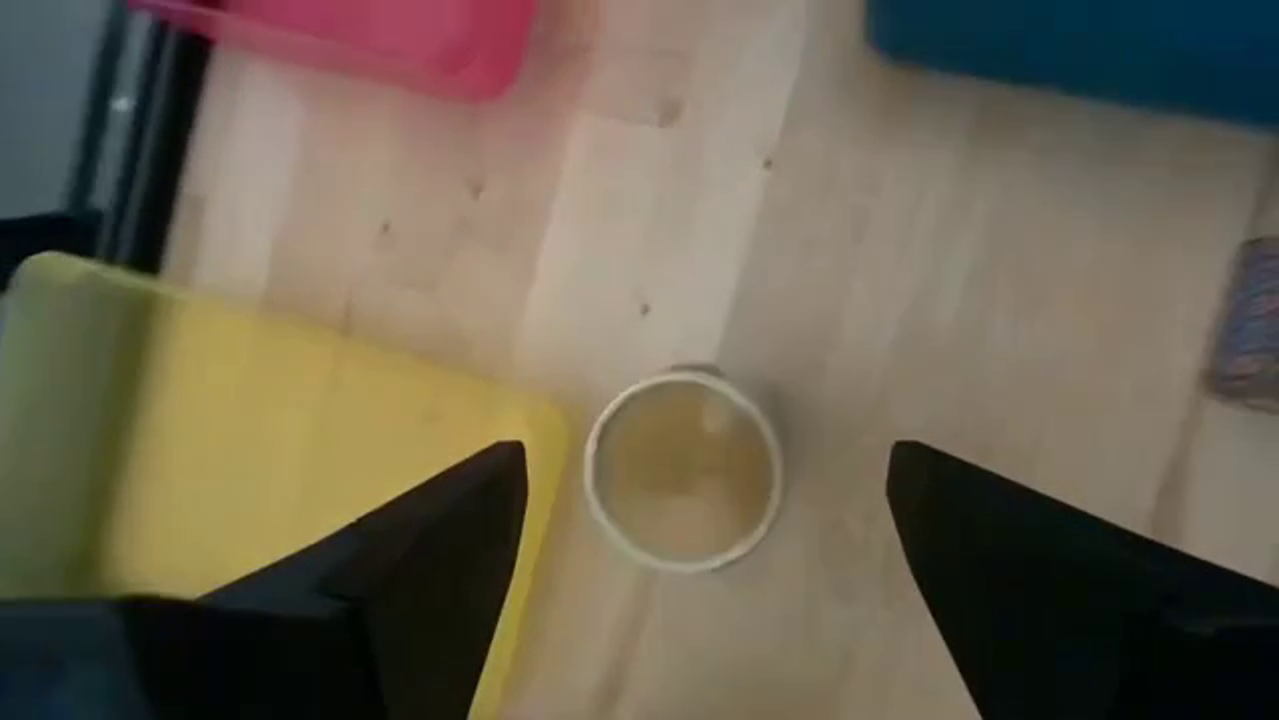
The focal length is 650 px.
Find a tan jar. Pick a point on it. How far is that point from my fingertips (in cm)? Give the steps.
Where the fingertips would meet: at (705, 479), depth ≈ 11.0 cm
Tan jar: at (682, 475), depth ≈ 18.7 cm
Forward = object depth − fingertip depth = 18.7 − 11.0 = 7.7 cm
Right of the fingertips ≈ 0.1 cm
Down from the fingertips ≈ 1.2 cm
Total distance = √(forward² + right² + down²) = √(7.7² + 0.1² + 1.2²) = 7.8 cm
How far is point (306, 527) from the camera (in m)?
0.331
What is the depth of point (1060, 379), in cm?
26.6
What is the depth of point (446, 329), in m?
0.315
